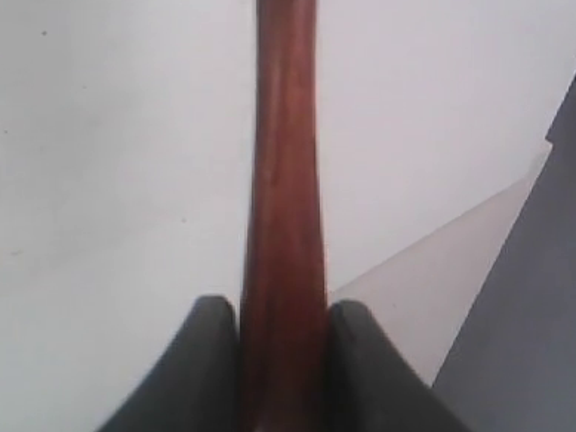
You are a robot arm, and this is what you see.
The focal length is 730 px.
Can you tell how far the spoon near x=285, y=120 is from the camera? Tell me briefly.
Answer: 4.2 in, roughly.
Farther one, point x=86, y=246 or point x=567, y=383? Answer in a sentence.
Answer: Point x=567, y=383, it's more distant.
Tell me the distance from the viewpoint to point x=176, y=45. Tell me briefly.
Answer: Roughly 11.2 in.
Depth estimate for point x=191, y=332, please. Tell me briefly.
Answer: Roughly 4.2 in.
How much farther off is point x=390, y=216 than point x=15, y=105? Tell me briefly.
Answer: Around 9.8 in deeper.
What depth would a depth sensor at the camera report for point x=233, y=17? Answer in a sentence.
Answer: That's 11.5 in.
